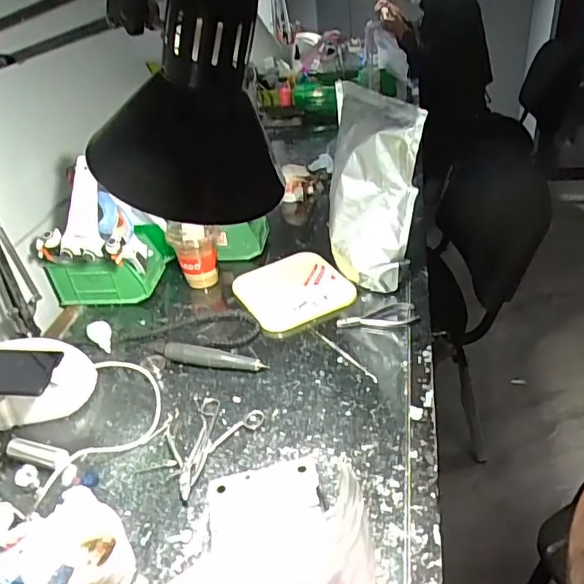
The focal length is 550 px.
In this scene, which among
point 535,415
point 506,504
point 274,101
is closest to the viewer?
point 506,504

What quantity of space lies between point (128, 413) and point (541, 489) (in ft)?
4.060

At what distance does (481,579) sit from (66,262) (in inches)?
45.16

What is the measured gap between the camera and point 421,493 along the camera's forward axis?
23.56 inches

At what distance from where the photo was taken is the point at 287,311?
89.4 centimetres

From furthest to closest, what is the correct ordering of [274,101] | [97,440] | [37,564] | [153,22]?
[274,101], [97,440], [37,564], [153,22]

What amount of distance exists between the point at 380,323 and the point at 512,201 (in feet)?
1.724

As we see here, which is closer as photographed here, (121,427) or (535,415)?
(121,427)

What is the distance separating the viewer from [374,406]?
0.705 meters

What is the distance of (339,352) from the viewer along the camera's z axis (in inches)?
31.38

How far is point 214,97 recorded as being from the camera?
1.308ft

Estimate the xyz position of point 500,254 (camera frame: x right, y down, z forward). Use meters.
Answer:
(0.467, -0.083, 1.222)

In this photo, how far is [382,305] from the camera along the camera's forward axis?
872 millimetres

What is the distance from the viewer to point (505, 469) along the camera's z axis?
1533mm

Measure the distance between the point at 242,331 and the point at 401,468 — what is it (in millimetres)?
347

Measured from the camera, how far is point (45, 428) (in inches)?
29.39

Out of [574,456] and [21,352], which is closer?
[21,352]

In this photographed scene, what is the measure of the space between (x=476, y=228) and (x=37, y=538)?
1.030m

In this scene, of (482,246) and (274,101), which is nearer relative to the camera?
(482,246)

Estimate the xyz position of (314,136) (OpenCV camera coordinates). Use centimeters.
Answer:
(7.1, -50.0, 175.5)

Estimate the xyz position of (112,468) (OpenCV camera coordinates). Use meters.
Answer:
(-0.221, 0.216, 0.671)

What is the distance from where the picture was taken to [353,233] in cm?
87.9

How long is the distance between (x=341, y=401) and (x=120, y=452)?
11.36 inches
